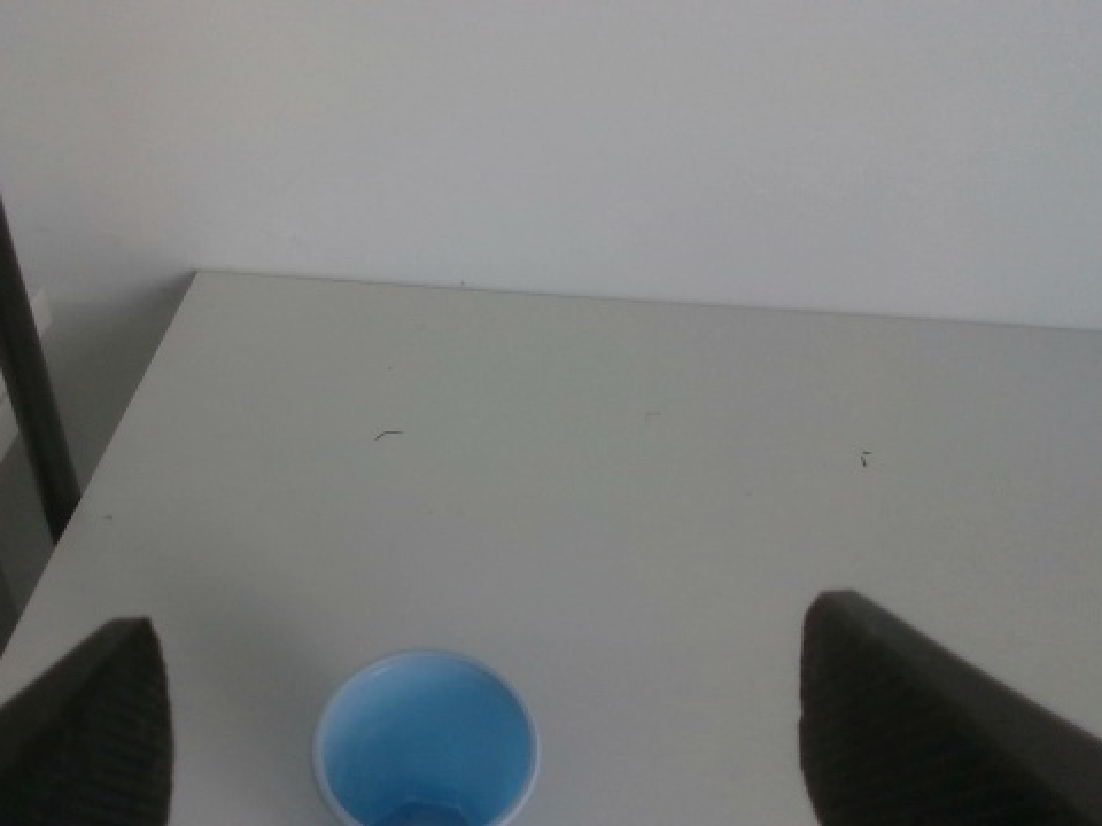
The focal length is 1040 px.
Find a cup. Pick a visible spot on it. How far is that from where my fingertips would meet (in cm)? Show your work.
Where the fingertips would meet: at (505, 667), depth ≈ 11.9 cm
Cup: at (423, 737), depth ≈ 37.0 cm
Forward = object depth - fingertip depth = 37.0 - 11.9 = 25.1 cm
Right of the fingertips ≈ -2.1 cm
Down from the fingertips ≈ 8.5 cm
Total distance = √(forward² + right² + down²) = √(25.1² + (-2.1)² + 8.5²) = 26.6 cm
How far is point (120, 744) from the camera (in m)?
0.101
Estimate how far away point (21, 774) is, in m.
0.083
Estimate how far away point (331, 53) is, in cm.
57.7
